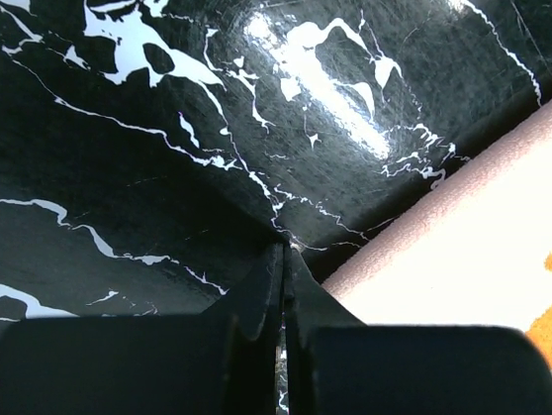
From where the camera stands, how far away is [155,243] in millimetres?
139

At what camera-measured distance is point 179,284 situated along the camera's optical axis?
0.148 metres

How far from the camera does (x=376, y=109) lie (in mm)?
137

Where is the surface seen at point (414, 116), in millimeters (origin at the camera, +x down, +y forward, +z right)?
(-34, 142, 52)

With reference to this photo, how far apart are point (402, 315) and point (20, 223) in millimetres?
152

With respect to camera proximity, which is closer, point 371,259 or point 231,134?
point 231,134

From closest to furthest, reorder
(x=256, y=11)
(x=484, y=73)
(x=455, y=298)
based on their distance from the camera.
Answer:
1. (x=256, y=11)
2. (x=484, y=73)
3. (x=455, y=298)

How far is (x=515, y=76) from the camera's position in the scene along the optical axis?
0.476 feet

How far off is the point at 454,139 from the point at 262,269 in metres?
0.095

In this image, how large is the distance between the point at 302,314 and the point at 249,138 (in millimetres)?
69

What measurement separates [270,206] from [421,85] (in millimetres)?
70

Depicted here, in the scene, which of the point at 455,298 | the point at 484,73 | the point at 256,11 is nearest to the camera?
the point at 256,11

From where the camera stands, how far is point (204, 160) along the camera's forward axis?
13.0 cm

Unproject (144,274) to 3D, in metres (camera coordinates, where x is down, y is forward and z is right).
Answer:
(0.025, 0.143, -0.048)

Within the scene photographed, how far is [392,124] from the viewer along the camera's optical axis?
0.141m

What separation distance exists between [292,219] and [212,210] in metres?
0.031

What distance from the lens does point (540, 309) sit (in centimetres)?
20.0

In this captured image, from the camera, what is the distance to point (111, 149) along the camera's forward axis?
0.400 feet

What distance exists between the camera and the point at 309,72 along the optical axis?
126 mm

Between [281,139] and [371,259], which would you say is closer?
[281,139]

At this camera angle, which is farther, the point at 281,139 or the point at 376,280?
the point at 376,280

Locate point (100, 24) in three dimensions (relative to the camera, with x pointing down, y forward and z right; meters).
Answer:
(-0.051, 0.107, -0.048)

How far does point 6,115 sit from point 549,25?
18.6 centimetres
